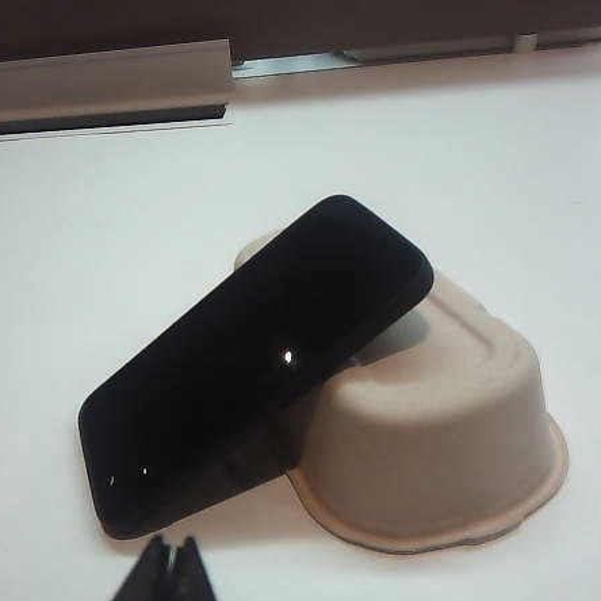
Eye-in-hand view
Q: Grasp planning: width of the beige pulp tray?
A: approx. 10.2 cm
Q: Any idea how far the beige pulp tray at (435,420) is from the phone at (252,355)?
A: approx. 7.4 cm
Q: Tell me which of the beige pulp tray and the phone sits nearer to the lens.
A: the beige pulp tray
